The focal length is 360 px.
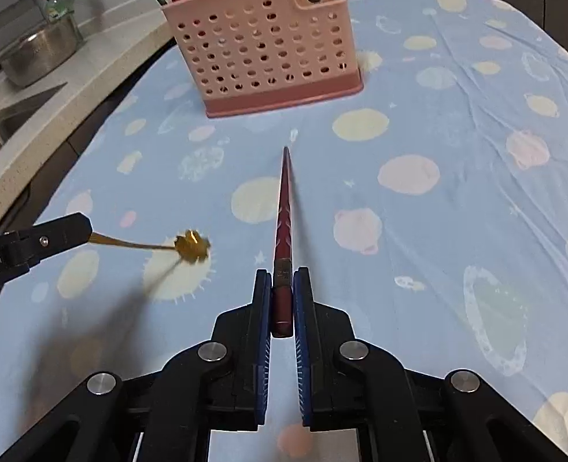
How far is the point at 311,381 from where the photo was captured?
72mm

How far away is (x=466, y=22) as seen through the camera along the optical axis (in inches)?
16.36

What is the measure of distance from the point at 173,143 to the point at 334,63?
0.646ft

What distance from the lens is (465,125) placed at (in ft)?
0.924

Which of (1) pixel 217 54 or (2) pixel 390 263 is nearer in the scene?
(2) pixel 390 263

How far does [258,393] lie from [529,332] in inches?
6.94

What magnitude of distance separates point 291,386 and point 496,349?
0.384ft

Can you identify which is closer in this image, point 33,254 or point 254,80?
point 33,254

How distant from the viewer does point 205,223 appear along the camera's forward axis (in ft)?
0.955

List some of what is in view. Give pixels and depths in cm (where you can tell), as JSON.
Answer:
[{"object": "tablecloth", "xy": [484, 163], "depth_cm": 25.0}, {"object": "dark red chopstick", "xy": [283, 215]}, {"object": "gold spoon", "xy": [190, 247], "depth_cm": 27.2}]

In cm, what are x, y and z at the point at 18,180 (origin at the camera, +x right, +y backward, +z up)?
(-36.3, -39.0, 5.9)

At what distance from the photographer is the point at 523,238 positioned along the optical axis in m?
0.203

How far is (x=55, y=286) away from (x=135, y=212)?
110 millimetres

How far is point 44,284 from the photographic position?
29.6cm

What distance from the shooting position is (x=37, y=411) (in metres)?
0.207

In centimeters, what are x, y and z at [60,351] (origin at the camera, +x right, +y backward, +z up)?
(-18.2, -24.2, -10.4)

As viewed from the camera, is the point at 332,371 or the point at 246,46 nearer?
the point at 332,371

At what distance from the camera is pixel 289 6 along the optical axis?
11.27 inches
